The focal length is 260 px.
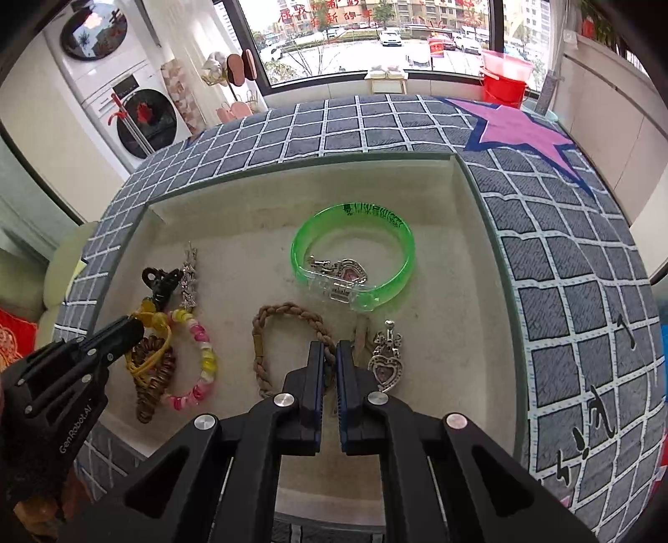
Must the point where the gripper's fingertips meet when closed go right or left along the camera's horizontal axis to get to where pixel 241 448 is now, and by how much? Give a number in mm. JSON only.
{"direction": "left", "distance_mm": 23}

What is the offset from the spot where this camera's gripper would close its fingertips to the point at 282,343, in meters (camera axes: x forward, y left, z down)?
(0.012, 0.026, -0.003)

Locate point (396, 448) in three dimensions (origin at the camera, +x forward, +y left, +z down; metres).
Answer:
(0.054, -0.018, 0.041)

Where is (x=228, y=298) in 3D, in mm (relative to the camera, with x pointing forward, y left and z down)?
(164, 66, 9)

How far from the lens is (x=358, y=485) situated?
0.321 feet

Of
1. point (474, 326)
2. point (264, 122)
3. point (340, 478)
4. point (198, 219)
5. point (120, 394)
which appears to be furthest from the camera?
point (264, 122)

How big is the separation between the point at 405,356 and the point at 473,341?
40 mm

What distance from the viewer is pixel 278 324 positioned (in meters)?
0.15

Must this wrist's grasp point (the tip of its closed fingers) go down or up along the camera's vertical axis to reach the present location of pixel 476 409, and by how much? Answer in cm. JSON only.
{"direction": "down", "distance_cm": 2.7}

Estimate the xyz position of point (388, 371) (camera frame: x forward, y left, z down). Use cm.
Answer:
(11.9, -3.0, 4.3)

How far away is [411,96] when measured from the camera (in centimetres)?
26.6

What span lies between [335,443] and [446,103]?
380 millimetres

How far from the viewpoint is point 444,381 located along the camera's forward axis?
115 millimetres

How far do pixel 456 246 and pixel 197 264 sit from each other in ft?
0.63

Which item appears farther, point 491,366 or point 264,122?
point 264,122

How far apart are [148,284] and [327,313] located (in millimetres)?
141

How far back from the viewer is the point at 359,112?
265 millimetres

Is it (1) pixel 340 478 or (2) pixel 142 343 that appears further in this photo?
(2) pixel 142 343

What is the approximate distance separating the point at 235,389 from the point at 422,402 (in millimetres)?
103

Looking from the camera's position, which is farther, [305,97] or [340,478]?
[305,97]

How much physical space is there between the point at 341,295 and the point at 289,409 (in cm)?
7.4

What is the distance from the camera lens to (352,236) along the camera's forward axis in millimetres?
167

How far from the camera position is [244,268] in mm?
173

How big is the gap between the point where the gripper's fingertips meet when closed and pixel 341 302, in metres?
0.03

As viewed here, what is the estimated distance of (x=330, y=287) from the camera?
13.8 centimetres

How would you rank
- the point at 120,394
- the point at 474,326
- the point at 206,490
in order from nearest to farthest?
the point at 206,490 → the point at 474,326 → the point at 120,394

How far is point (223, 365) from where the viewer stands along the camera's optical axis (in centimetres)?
14.2
